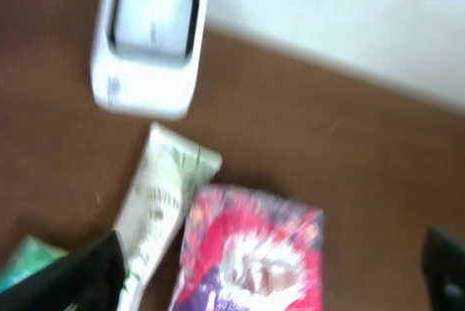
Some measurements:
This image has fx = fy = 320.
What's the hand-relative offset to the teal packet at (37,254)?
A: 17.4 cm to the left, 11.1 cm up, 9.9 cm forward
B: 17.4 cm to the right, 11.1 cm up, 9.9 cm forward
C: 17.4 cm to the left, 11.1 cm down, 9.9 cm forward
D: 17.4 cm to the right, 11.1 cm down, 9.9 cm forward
C
